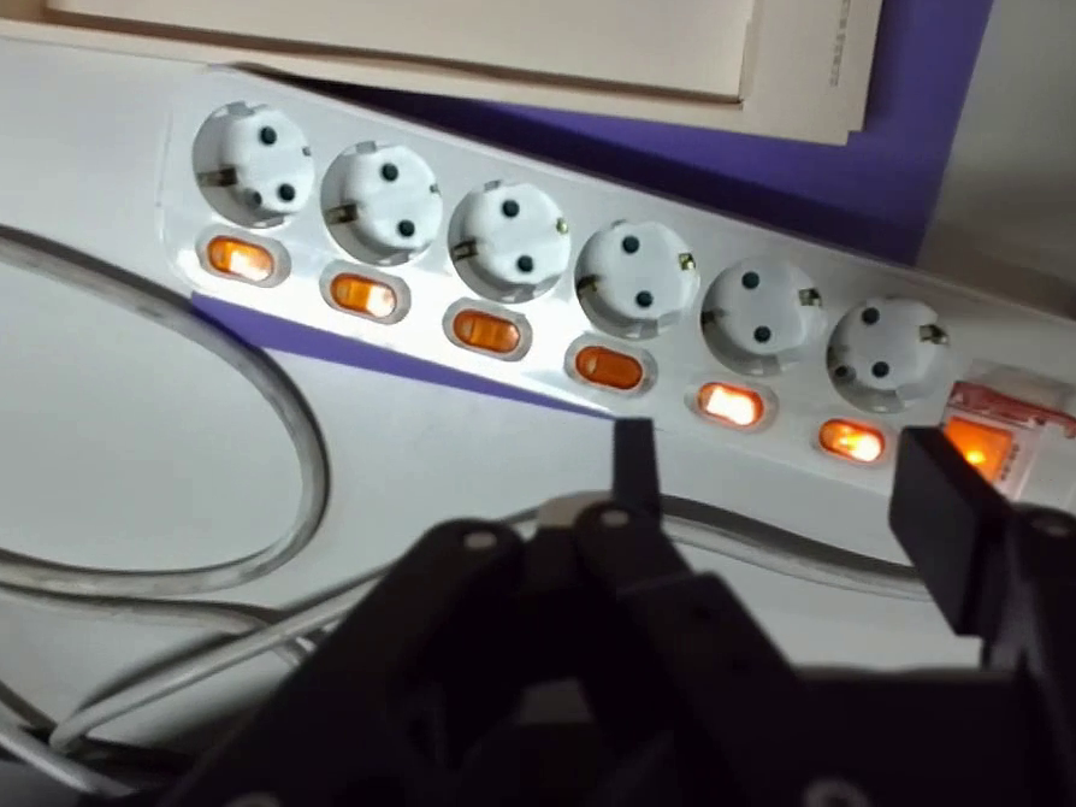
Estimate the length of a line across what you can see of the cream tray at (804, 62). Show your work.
True size ~ 26.6 cm
Edges: (41, 41), (874, 41)
Size in the image = 874 - 41 = 833 px
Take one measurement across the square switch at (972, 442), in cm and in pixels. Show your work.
True size ~ 2.5 cm
Edges: (944, 429), (1011, 461)
Size in the image = sqrt((1011 - 944)**2 + (461 - 429)**2) = 74 px
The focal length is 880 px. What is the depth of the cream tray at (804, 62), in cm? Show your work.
Distance = focal length * true size / size in the image = 880 * 26.6 / 833 = 28.1 cm
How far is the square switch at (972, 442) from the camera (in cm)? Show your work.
Distance = focal length * true size / size in the image = 880 * 2.5 / 74 = 29.7 cm
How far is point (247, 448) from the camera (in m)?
0.346
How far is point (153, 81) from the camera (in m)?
0.312
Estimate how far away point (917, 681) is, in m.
0.096
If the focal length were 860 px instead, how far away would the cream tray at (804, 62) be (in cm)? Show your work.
Distance = focal length * true size / size in the image = 860 * 26.6 / 833 = 27.5 cm
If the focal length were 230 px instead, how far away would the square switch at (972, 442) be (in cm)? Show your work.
Distance = focal length * true size / size in the image = 230 * 2.5 / 74 = 7.8 cm
